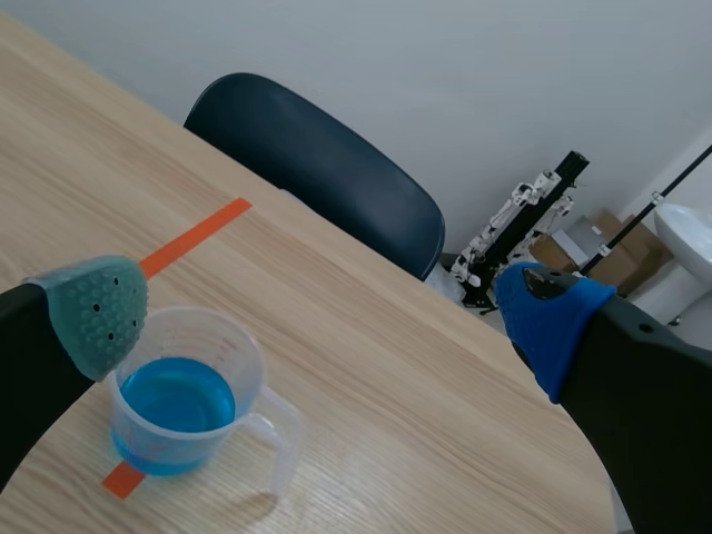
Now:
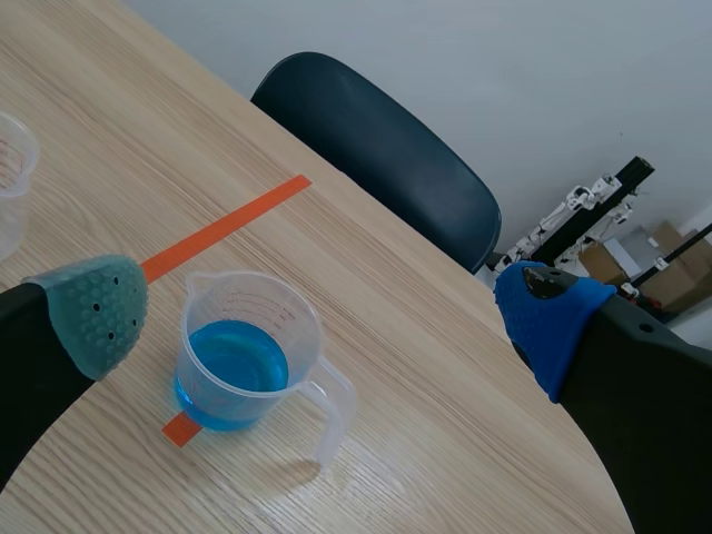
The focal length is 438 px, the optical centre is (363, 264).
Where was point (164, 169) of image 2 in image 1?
[91, 204]
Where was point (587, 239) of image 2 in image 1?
[536, 233]
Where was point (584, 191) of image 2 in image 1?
[527, 188]
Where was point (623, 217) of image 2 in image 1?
[566, 209]
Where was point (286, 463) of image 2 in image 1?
[241, 500]
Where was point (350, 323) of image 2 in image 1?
[301, 344]
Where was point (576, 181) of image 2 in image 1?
[518, 179]
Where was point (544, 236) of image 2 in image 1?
[495, 234]
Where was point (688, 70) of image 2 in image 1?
[608, 68]
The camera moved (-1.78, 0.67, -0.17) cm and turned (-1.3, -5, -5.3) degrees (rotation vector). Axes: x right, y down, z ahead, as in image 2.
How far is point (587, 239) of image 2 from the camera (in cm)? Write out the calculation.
Same point in image 1: (536, 233)
Lens distortion: small
With the camera's turn undone = (536, 233) rotated by (1.3, 5, 5.3) degrees = (585, 240)
Parallax in x = 585 - 587 = -2 px, too small to triangulate
Depth by eye ≈ 180.6 cm
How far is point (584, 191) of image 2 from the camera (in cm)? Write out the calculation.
Same point in image 1: (527, 188)
Lens distortion: small
With the camera's turn undone = (527, 188) rotated by (1.3, 5, 5.3) degrees = (580, 193)
Parallax in x = 580 - 584 = -4 px, too small to triangulate
Depth by eye ≈ 159.2 cm
